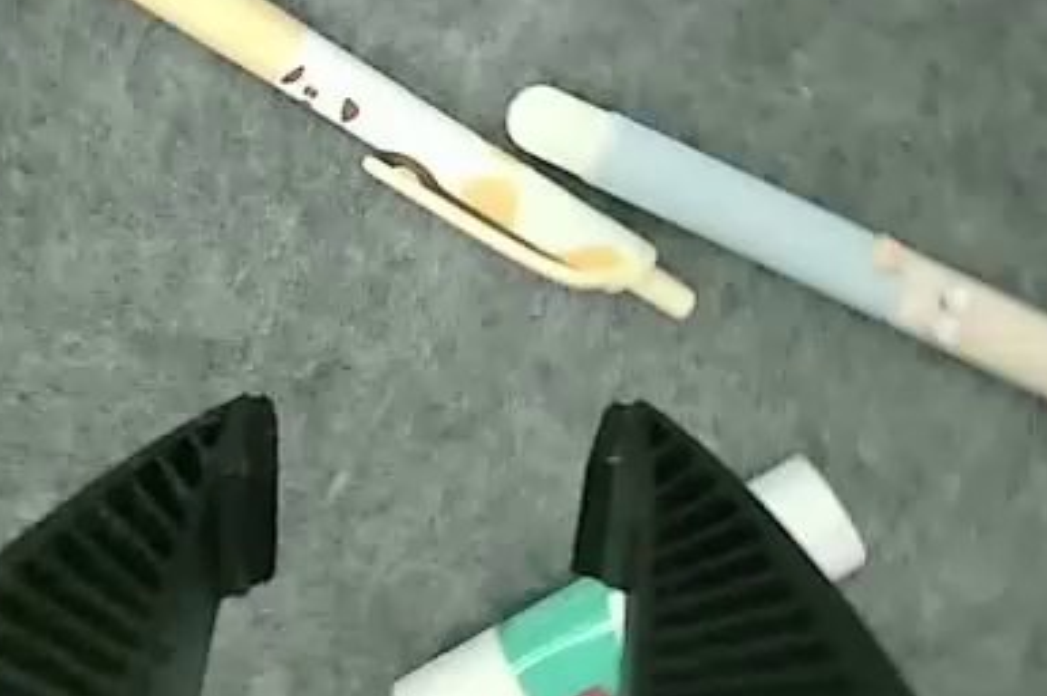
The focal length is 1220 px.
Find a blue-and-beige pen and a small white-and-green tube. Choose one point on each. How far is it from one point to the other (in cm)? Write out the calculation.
Blue-and-beige pen: at (841, 254), depth ≈ 20.1 cm
Small white-and-green tube: at (556, 662), depth ≈ 20.3 cm
Offset in the image plane ≈ 8.2 cm
Depth offset = 20.3 − 20.1 = 0.2 cm
Total distance = √(offset in the image plane² + depth offset²) = √(8.2² + 0.2²) = 8.2 cm
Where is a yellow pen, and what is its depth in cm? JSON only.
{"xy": [273, 50], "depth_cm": 19.2}
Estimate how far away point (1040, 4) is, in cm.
20.8
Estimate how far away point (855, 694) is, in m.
0.089
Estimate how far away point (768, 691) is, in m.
0.089
